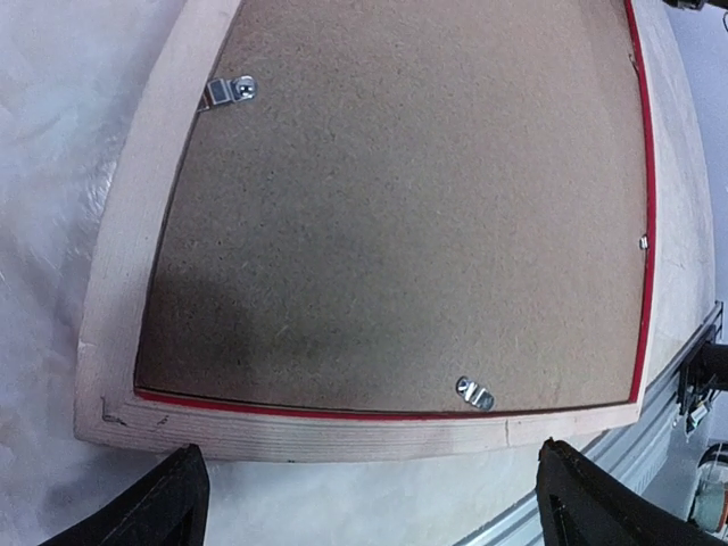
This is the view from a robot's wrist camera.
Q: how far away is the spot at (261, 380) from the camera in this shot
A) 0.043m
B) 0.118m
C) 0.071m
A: B)
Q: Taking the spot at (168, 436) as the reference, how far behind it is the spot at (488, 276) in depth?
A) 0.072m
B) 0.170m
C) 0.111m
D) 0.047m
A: A)
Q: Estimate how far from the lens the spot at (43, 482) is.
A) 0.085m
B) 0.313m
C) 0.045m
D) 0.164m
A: A)
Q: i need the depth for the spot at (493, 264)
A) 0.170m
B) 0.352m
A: A)
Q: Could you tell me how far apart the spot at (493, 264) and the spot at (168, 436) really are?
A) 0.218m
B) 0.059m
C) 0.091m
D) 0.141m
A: D)
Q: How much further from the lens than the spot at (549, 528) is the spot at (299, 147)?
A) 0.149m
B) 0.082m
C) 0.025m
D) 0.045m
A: D)
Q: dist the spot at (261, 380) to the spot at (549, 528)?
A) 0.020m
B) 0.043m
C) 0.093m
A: C)
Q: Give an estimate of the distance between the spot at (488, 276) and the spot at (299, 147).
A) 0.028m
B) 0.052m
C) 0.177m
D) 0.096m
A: D)
